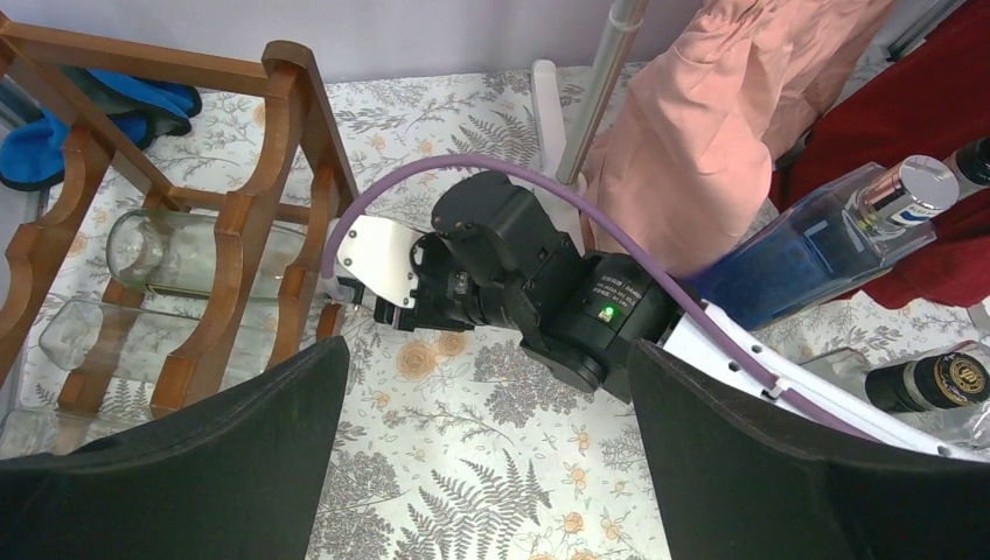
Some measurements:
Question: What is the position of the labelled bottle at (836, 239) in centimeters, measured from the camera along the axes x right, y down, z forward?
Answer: [21.0, -2.8, 30.8]

